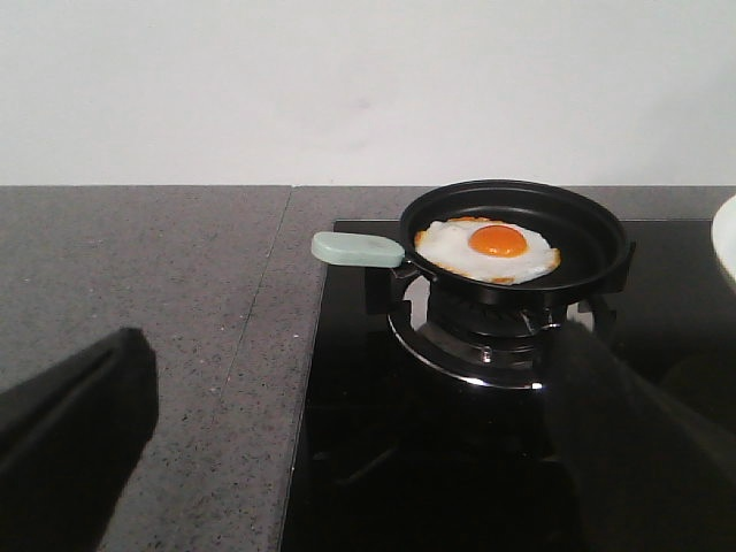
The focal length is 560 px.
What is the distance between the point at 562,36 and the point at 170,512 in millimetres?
572

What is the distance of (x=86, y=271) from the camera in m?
0.54

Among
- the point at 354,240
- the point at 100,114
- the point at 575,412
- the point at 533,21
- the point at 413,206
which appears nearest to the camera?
the point at 575,412

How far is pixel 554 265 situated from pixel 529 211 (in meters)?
0.09

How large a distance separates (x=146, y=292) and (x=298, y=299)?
5.46 inches

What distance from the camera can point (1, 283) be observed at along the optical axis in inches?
20.76

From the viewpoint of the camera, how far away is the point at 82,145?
686 mm

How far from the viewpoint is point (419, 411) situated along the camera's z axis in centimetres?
38.5

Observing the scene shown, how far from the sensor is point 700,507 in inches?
2.69

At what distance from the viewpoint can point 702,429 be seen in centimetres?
7.2

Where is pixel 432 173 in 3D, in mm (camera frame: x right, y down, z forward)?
(79, -96, 699)

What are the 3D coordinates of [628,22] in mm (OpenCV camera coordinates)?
(273, -240, 599)

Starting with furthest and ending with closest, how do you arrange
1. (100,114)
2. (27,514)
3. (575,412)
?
(100,114), (575,412), (27,514)

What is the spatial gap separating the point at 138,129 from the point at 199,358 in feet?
1.17

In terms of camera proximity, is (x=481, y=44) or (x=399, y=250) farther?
(x=481, y=44)

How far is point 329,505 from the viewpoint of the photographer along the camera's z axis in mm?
326

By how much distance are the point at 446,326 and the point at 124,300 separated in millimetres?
285

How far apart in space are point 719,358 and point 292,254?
37.6 centimetres

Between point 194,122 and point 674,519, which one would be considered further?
point 194,122

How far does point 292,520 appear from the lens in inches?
12.53

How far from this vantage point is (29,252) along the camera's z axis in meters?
0.58

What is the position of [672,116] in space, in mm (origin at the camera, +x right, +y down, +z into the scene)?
(349, -154, 655)

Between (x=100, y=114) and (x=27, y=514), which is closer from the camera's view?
(x=27, y=514)
